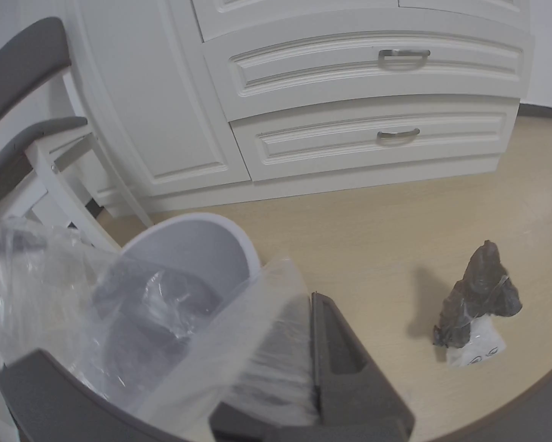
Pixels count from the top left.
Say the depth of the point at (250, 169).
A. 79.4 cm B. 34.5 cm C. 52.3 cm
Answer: C. 52.3 cm
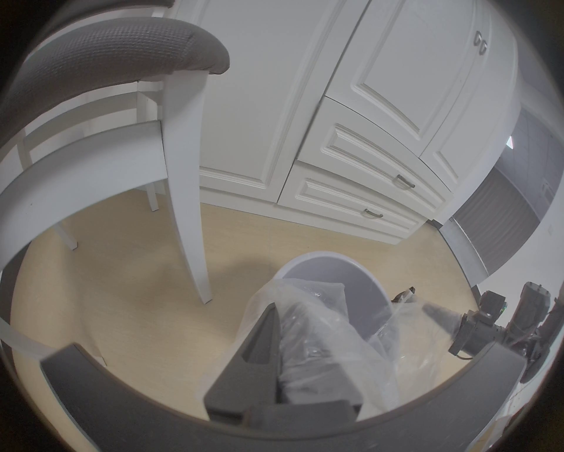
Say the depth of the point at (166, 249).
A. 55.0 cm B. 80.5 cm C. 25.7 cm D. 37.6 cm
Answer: D. 37.6 cm
